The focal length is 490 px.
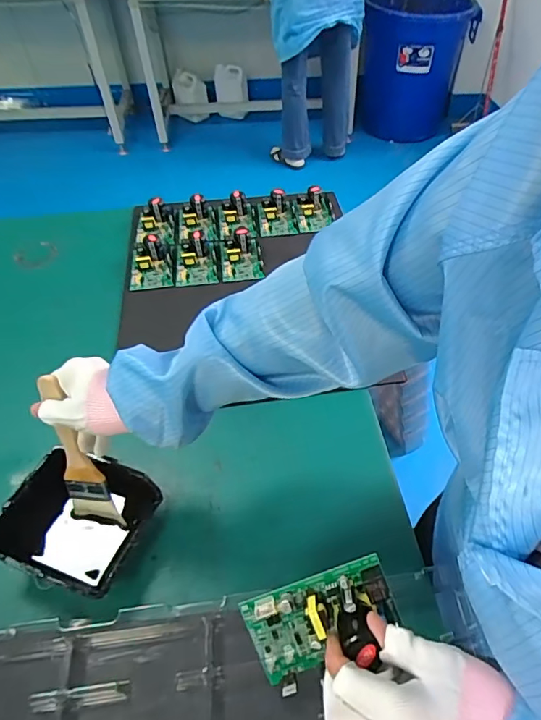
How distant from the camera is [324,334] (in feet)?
1.272

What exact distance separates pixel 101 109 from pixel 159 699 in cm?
244.8

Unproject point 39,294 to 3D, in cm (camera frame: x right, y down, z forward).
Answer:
(-39.1, -11.4, 87.2)

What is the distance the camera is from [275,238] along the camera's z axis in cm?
86.8

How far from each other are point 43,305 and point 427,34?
1788 mm

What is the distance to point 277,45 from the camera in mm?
1705

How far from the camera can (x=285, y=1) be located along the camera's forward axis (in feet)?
5.045

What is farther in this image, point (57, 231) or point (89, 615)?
point (57, 231)

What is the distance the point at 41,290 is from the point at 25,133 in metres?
1.878

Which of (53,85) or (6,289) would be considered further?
(53,85)

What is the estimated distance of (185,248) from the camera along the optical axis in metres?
0.841

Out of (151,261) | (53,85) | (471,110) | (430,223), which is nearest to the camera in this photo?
(430,223)

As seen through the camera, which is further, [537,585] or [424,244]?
[424,244]

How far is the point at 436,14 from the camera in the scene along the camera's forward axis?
5.810 feet

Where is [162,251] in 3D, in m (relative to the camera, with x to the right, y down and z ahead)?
(-0.179, -0.185, 0.837)

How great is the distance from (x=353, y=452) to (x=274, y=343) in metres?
0.301

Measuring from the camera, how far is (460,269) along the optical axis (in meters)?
0.265

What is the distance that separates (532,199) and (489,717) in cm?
29.2

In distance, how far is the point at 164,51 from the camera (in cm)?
219.4

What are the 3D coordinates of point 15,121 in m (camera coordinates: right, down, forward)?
(-1.146, -1.090, 2.290)

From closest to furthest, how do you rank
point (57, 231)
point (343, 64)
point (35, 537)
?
1. point (35, 537)
2. point (57, 231)
3. point (343, 64)

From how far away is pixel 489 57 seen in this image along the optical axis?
189.4cm

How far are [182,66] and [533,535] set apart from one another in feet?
8.462
